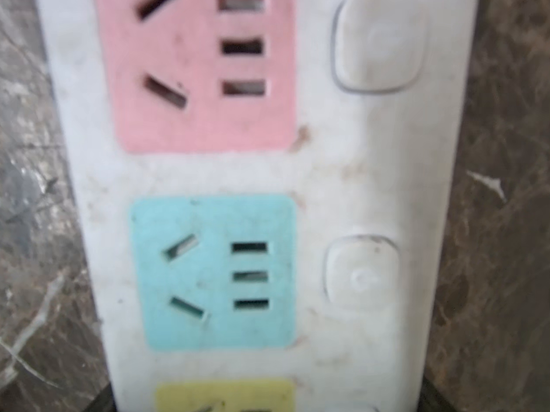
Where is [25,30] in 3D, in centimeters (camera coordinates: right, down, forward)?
(-6.4, -4.2, 7.4)

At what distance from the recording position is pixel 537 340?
11.8cm

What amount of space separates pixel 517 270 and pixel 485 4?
0.084m

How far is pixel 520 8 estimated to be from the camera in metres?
0.087

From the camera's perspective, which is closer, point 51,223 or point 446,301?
point 51,223

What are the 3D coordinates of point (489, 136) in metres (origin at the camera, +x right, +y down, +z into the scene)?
(0.068, -0.020, 0.096)

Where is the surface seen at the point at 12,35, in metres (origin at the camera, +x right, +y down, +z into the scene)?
(-0.067, -0.041, 0.074)

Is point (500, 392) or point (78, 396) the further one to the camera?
point (500, 392)

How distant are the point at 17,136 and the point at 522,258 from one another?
0.167m

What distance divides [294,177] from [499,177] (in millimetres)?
83

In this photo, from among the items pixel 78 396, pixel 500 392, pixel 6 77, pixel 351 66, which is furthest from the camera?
pixel 500 392

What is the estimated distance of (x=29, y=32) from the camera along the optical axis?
7.5 centimetres

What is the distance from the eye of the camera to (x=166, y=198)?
0.055 m

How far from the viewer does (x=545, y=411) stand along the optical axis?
128 mm

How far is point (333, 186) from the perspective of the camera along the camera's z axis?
0.056m

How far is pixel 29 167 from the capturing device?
82mm

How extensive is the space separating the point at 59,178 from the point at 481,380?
0.168 m

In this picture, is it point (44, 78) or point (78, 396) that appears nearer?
point (44, 78)

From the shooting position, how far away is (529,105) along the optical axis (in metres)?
0.095

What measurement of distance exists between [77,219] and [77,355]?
4.6cm

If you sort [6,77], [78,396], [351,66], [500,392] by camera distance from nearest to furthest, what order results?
[351,66] → [6,77] → [78,396] → [500,392]

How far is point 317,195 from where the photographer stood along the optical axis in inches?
2.22

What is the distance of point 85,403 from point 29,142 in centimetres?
8.7
